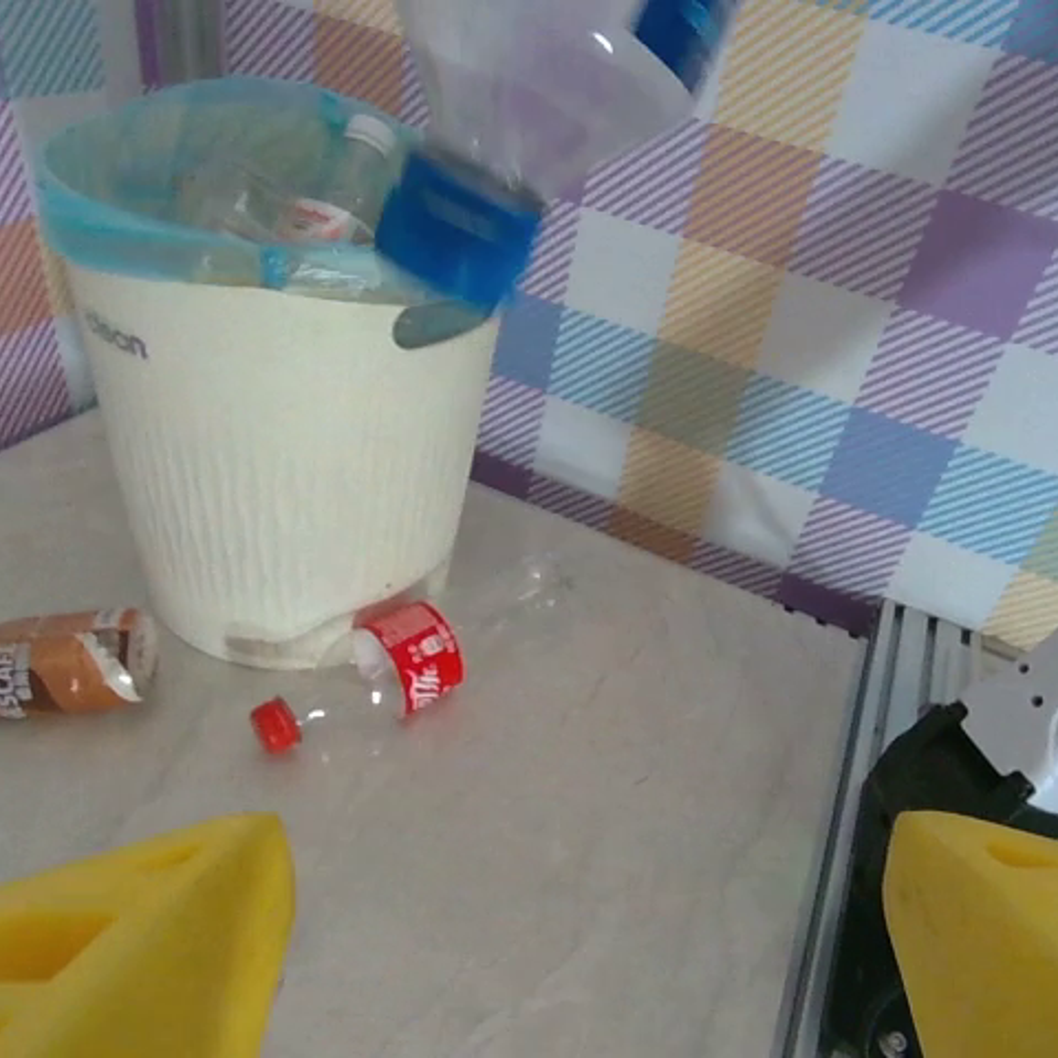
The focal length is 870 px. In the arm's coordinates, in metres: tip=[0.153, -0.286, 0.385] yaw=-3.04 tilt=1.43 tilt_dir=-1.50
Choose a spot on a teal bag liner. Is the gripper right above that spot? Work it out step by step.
Teal bag liner: pixel (122, 219)
Going straight down, the gripper lands: below the image
Gap right in the image ≈ -0.202 m
Gap up in the image ≈ 0.348 m
Image right, in the arm's axes = (cos(yaw), sin(yaw)) = (cos(-3.04), sin(-3.04)) = (-0.995, -0.101)
Image up, in the arm's axes = (-sin(yaw), cos(yaw)) = (0.101, -0.995)
Move = gap right · image right + gap up · image up = -0.202 · (-0.995, -0.101) + 0.348 · (0.101, -0.995) = (0.236, -0.326) m
Target = tip + move = (0.153, -0.286) + (0.236, -0.326) = (0.389, -0.612) m
Length of the move = √(0.236² + (-0.326)²) = 0.402 m
Lined up (within 0.02 m)? 0.402 ≥ 0.02, so no
